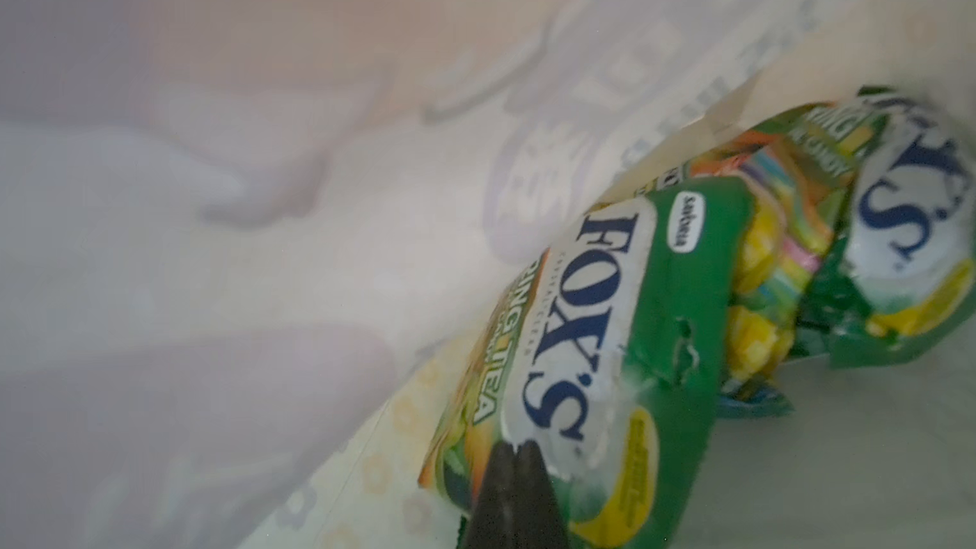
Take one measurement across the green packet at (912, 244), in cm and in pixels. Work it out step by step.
Physical size ≈ 8.0 cm
Opposite edges: (879, 364), (948, 120)
Size in pixels = √((948 - 879)² + (364 - 120)²) = 254 px
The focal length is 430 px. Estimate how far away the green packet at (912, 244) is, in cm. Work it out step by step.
Distance from the camera = focal length × physical size / size in pixels = 430 × 8.0 / 254 = 13.5 cm
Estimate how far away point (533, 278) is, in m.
0.151
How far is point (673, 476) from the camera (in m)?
0.098
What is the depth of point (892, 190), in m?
0.133
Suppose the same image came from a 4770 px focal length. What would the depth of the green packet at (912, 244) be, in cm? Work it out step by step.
Distance from the camera = focal length × physical size / size in pixels = 4770 × 8.0 / 254 = 150.2 cm
